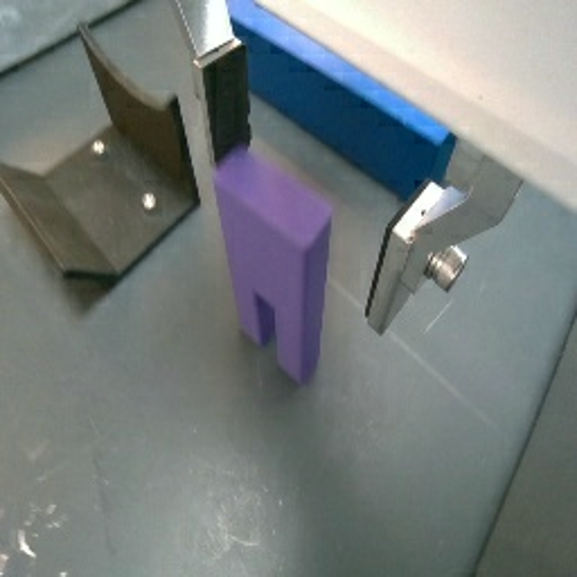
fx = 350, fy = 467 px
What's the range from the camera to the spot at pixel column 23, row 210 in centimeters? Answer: 24
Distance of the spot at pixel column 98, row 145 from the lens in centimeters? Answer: 30
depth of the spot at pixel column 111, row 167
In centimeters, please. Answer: 30
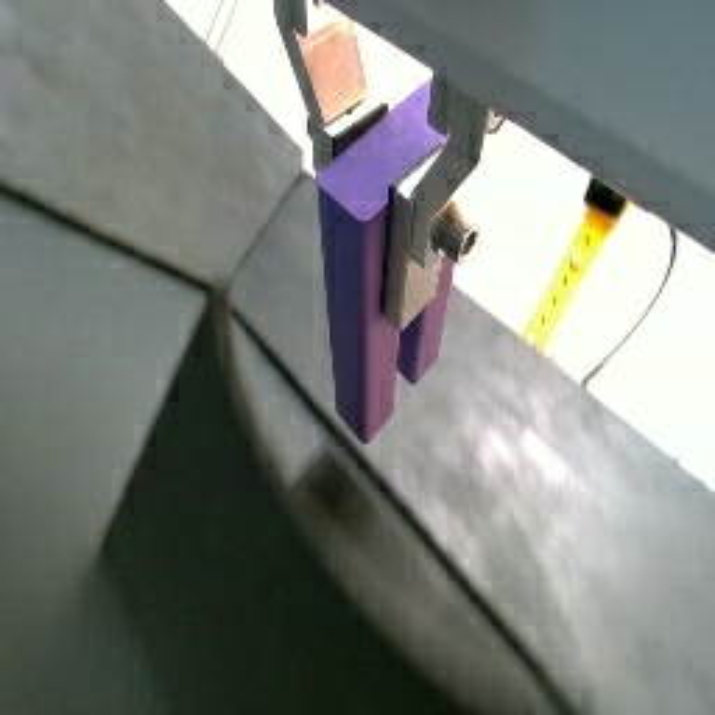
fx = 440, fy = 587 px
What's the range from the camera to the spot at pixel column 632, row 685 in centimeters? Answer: 27
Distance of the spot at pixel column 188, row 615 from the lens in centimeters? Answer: 12
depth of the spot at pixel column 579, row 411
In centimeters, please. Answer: 38
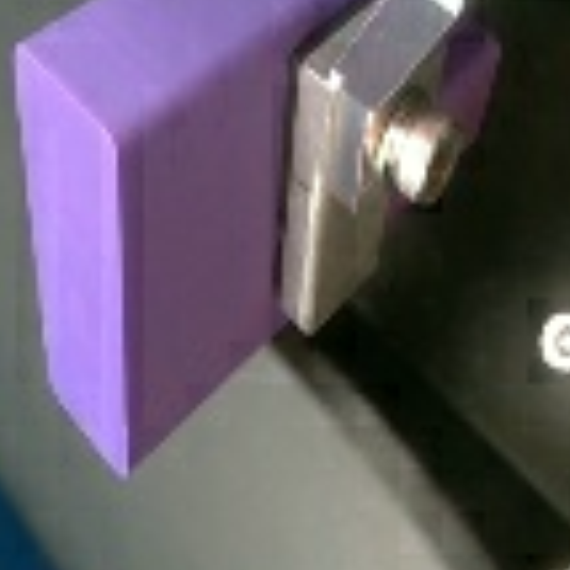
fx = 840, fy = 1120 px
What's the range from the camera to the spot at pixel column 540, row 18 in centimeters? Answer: 20
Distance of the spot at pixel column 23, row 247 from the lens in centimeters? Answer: 29
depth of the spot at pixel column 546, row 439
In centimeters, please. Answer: 19
